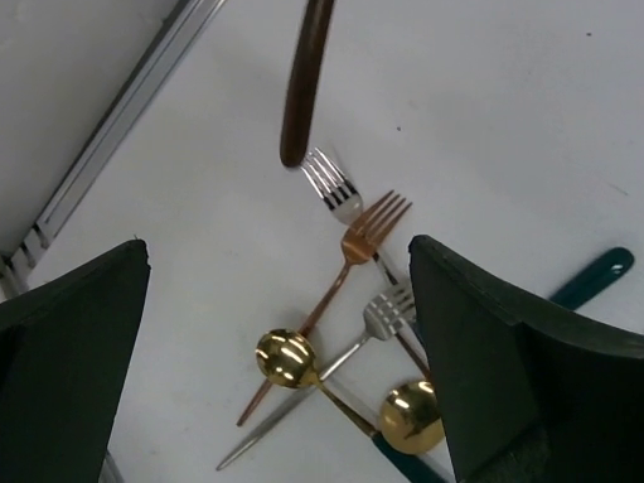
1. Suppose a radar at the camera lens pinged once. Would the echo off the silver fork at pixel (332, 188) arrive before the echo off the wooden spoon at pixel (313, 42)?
no
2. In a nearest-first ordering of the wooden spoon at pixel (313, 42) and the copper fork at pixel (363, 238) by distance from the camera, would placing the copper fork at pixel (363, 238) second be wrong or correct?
correct
